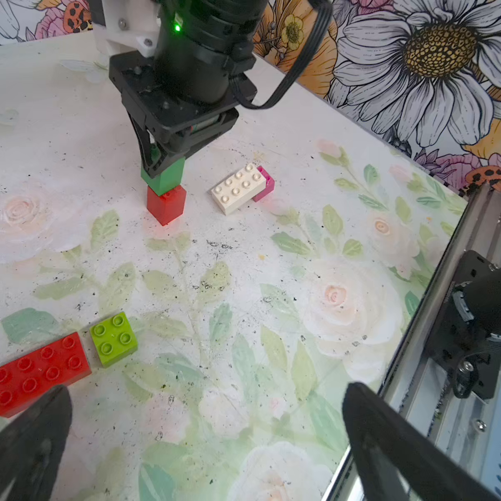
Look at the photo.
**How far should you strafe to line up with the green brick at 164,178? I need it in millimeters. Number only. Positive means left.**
47

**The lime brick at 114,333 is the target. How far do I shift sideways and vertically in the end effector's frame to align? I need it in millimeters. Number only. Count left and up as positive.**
[82, -83]

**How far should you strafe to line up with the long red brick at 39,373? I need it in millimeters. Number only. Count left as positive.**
130

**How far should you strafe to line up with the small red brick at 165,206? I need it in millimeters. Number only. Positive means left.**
49

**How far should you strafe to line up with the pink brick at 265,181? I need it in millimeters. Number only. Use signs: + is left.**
-69

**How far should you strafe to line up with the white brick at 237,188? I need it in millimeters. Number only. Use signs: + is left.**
-33

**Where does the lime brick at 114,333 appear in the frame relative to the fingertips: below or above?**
above

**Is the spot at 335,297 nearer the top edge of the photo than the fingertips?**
yes

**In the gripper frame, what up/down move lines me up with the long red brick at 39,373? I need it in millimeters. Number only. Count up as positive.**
-92

